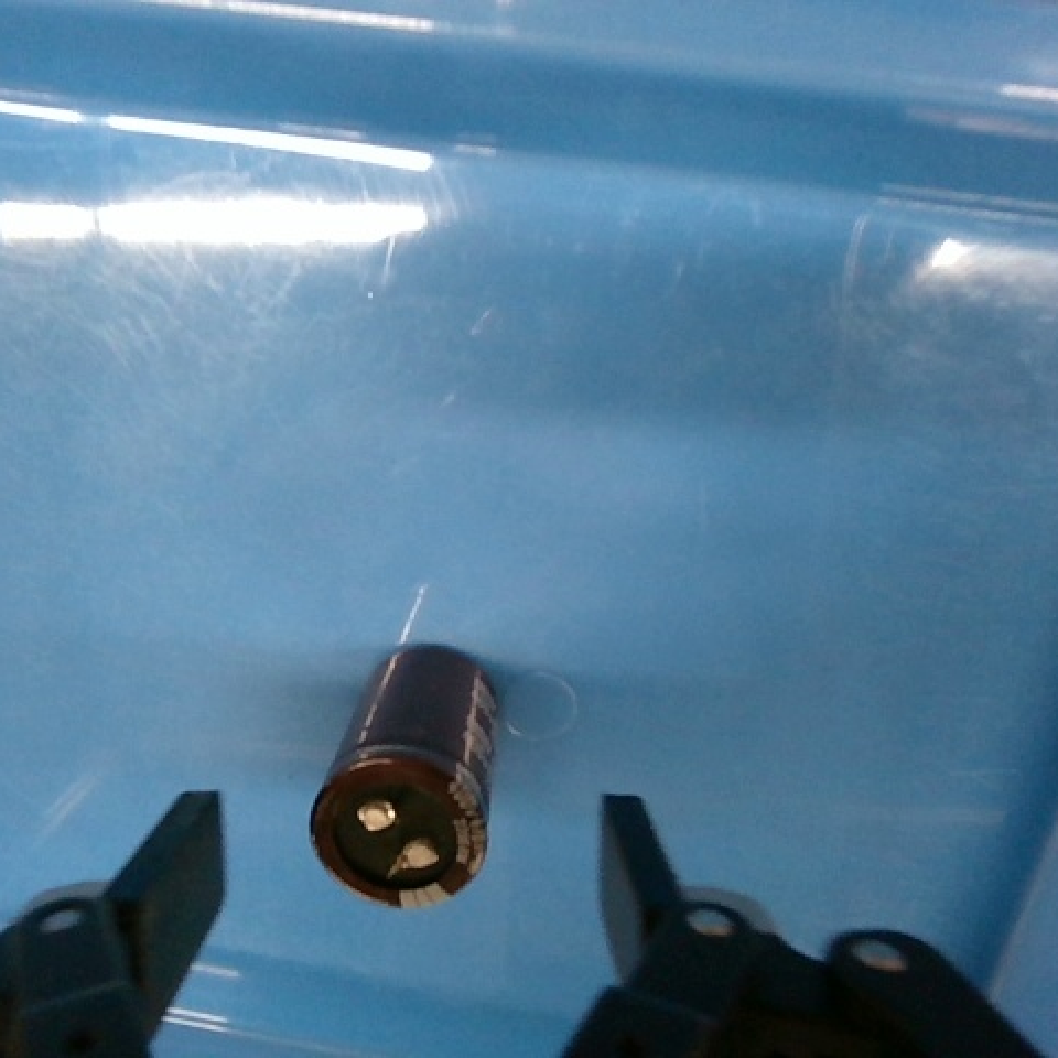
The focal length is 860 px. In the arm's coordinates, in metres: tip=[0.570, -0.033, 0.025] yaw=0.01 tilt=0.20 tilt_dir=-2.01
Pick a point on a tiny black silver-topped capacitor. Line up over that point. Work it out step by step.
Tiny black silver-topped capacitor: at (400, 814)
Where the gripper would land: (409, 861)
Gap right in the picture ≈ 0.001 m
Gap up in the picture ≈ 0.020 m
Picture right, in the arm's axes = (cos(yaw), sin(yaw)) = (cos(0.01), sin(0.01)) = (1.000, 0.010)
Picture up, in the arm's axes = (-sin(yaw), cos(yaw)) = (-0.010, 1.000)
Move = gap right × picture right + gap up × picture up = 0.001 × (1.000, 0.010) + 0.020 × (-0.010, 1.000) = (0.001, 0.020) m
Target = tip + move = (0.570, -0.033) + (0.001, 0.020) = (0.571, -0.013) m
Distance to move = √(0.001² + 0.020²) = 0.02002 m
Already lined up (within 0.02 m)? 0.02002 ≥ 0.02, so no
